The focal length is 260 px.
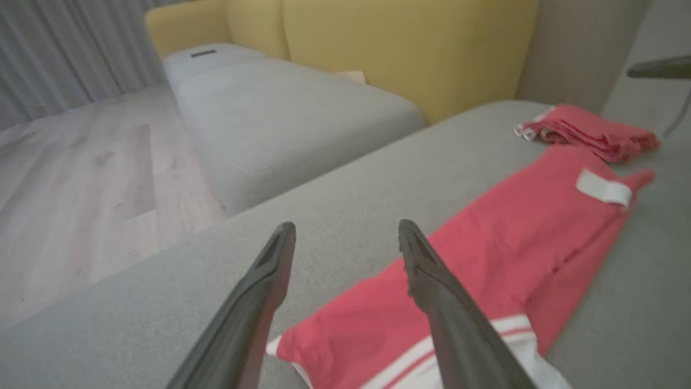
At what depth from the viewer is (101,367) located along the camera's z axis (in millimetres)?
226

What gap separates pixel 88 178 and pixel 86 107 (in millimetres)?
1912

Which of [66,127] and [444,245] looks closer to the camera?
[444,245]

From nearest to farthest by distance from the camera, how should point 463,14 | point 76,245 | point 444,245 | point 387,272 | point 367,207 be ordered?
1. point 387,272
2. point 444,245
3. point 367,207
4. point 463,14
5. point 76,245

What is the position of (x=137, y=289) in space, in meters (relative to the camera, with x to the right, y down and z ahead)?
(-0.240, 0.097, 0.297)

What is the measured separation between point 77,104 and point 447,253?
3863mm

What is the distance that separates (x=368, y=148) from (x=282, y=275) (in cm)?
60.0

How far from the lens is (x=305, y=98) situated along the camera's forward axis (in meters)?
0.765

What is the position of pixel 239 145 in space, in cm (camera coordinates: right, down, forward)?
(-24.7, -14.1, 61.4)

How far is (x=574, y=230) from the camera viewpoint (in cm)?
25.8

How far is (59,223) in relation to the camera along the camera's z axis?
1.043 meters

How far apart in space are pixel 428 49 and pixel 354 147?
1.158ft

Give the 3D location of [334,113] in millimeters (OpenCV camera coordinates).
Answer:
(-26, -238, 678)

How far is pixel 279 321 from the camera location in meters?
0.240

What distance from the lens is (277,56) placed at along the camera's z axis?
1.565 m

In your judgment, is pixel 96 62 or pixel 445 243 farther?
pixel 96 62

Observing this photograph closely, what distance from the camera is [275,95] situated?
80.1 centimetres

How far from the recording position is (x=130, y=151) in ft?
4.996

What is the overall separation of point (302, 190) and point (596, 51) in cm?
83.3

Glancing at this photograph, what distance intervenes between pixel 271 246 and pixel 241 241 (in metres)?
0.268

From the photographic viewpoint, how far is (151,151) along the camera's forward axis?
4.935ft

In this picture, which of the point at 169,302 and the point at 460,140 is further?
the point at 460,140

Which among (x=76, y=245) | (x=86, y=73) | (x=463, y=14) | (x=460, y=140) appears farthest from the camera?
(x=86, y=73)
